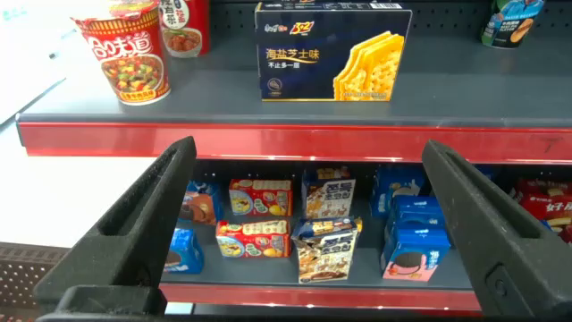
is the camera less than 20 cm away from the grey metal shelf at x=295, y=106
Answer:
no
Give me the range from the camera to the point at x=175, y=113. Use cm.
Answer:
34.2 cm
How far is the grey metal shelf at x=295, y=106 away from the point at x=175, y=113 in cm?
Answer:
14.1 cm
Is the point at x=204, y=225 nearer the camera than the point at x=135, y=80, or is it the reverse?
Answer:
the point at x=135, y=80
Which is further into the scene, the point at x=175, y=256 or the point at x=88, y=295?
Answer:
the point at x=175, y=256
